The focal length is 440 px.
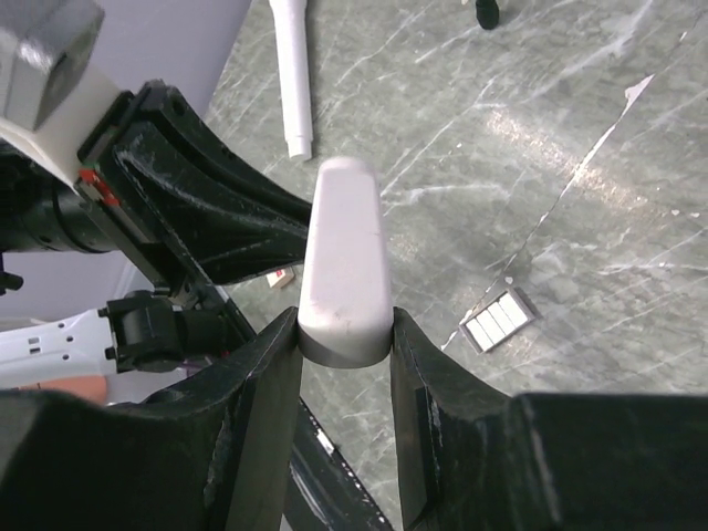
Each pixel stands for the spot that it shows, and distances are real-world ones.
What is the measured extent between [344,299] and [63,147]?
14.0cm

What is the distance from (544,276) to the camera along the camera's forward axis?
33.9cm

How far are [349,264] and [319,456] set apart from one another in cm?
39.8

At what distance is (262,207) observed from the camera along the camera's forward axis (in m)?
0.228

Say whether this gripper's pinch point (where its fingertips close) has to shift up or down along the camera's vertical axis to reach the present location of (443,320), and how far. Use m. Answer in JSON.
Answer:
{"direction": "down", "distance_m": 0.033}

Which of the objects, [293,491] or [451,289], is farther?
[293,491]

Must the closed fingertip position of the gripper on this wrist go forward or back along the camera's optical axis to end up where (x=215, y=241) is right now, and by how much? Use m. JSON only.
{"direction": "forward", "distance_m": 0.087}

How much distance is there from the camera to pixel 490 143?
14.60 inches

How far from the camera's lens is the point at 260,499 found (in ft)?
0.274

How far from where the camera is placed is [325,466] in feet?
1.530

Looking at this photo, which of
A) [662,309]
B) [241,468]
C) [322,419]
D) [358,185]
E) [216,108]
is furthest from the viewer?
[216,108]

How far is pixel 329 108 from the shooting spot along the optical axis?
49.1 centimetres

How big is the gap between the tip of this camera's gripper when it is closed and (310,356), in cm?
2.7

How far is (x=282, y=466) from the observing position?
0.104 m

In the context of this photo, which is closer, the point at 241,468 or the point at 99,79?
the point at 241,468

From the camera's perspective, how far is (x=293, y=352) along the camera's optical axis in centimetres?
11.8

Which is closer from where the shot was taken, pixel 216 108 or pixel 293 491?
pixel 293 491

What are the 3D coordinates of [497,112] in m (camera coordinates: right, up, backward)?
(0.115, 0.128, -0.369)

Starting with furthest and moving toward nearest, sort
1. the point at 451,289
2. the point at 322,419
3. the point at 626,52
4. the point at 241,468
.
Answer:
the point at 322,419 > the point at 451,289 > the point at 626,52 > the point at 241,468

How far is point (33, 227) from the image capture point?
0.226m

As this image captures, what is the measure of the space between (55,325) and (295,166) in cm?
30.7

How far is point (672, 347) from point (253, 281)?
44.2cm

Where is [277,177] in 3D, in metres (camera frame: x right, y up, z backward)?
(-0.105, 0.106, -0.541)

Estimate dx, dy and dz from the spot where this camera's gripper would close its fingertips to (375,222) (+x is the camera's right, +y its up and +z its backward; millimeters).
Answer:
(10, 33, -10)

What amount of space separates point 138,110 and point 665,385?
35.2 centimetres

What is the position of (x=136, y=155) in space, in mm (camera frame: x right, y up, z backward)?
(-96, 46, -184)

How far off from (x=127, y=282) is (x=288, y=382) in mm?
782
